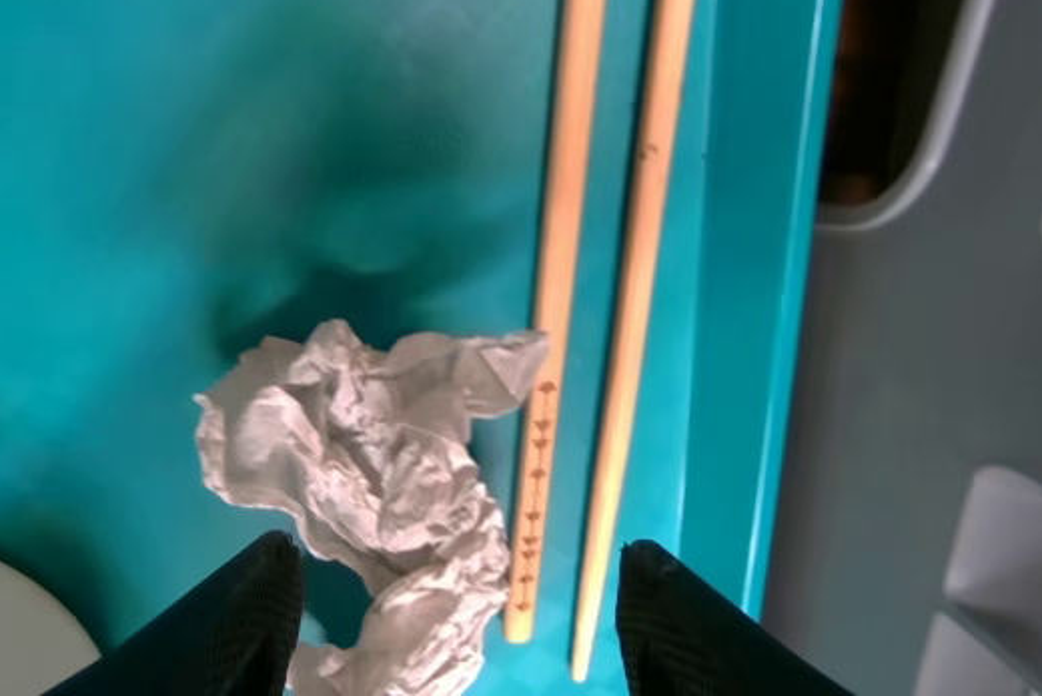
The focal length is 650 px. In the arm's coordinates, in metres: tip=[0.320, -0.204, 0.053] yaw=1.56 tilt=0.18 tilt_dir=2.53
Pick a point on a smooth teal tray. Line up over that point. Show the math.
Smooth teal tray: at (161, 167)
Where the gripper would land: (442, 469)
Error right in the image: about -0.053 m
Error up in the image: about 0.053 m
Image right, in the arm's axes = (cos(yaw), sin(yaw)) = (cos(1.56), sin(1.56)) = (0.011, 1.000)
Image up, in the arm's axes = (-sin(yaw), cos(yaw)) = (-1.000, 0.011)
Move = error right * image right + error up * image up = -0.053 * (0.011, 1.000) + 0.053 * (-1.000, 0.011) = (-0.054, -0.052) m
New position = tip + move = (0.320, -0.204) + (-0.054, -0.052) = (0.266, -0.256) m
Length of the move = sqrt((-0.054)^2 + (-0.052)^2) = 0.075 m
Lined up already (within 0.02 m)? 0.075 >= 0.02, so no
